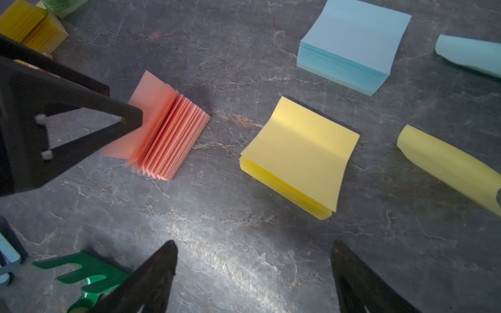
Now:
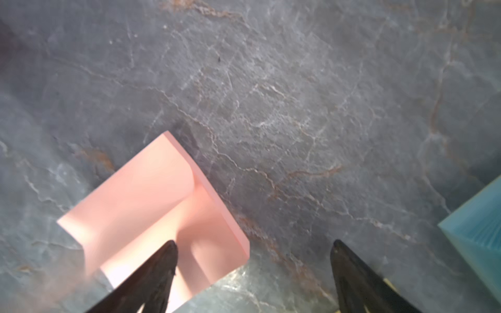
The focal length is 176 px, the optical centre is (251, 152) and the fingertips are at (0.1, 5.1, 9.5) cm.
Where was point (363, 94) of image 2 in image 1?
[240, 32]
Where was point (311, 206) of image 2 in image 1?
[235, 86]
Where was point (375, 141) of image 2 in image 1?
[253, 46]
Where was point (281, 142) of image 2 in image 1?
[212, 66]
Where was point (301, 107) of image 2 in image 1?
[216, 49]
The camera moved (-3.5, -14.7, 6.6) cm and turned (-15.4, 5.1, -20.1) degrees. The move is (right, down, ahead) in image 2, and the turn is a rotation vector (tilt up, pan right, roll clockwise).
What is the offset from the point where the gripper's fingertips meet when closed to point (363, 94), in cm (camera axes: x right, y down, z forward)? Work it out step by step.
In image 1: (240, 32)
Lens distortion: small, but non-square pixels can throw off triangulation
Depth by eye ≈ 9.4 cm
Right of the camera ≈ 6.0 cm
Down from the camera ≈ -2.9 cm
From the fingertips = (right, down, depth) - fingertips = (6.0, -2.9, 9.4) - (0.1, 5.1, 9.5) = (5.9, -8.0, -0.1) cm
Would closing now pinch that exact spot? no
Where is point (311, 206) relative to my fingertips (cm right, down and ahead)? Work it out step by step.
In image 1: (235, 86)
Lens distortion: small
Corrected for the turn = (235, 86) rotated by (15.4, -5.1, 20.1) degrees = (252, 20)
Parallax in y = 20 - 206 = -186 px
Pixels from centre = 20 - 152 = -132 px
Depth = (focal length × move down - pixels from centre × move ahead) / parallax = (176 × (-14.7) - (-132) × 6.6) / (-186) = (-2587.2 - (-871.2)) / (-186) = -1716 / (-186) = 9.2 cm
Right of the camera = (x - centre x) × depth / focal length = (311 - 251) × 9.2 / 176 = 3.1 cm
Down from the camera = (y - centre y) × depth / focal length = (206 - 152) × 9.2 / 176 = 2.8 cm
From the fingertips = (right, down, depth) - fingertips = (3.1, 2.8, 9.2) - (0.1, 5.1, 9.5) = (3.0, -2.3, -0.3) cm
Would closing now pinch that exact spot? no
